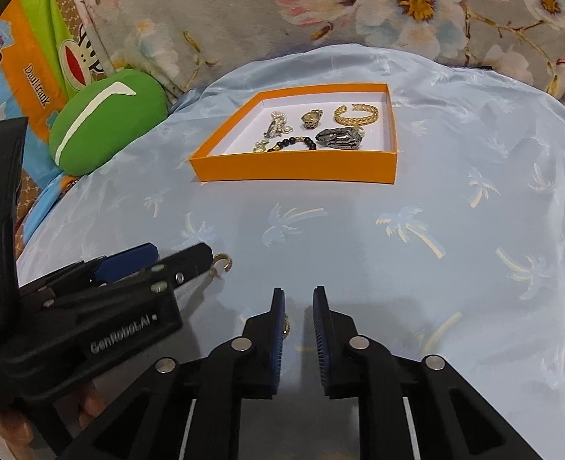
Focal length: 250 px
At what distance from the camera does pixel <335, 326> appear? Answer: Looks like 8.8 cm.
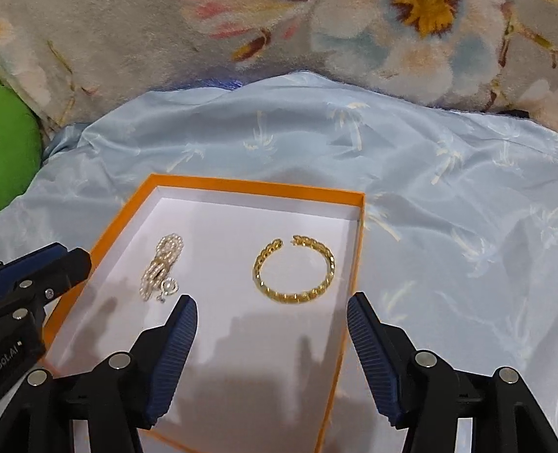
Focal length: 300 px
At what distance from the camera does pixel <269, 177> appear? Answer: Looks like 27.2 cm.
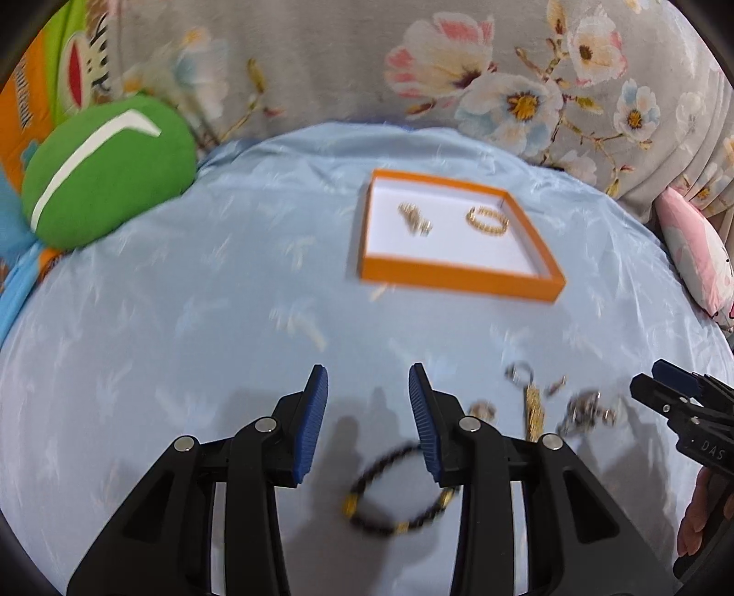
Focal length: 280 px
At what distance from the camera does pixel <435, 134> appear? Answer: Looks like 38.7 cm.
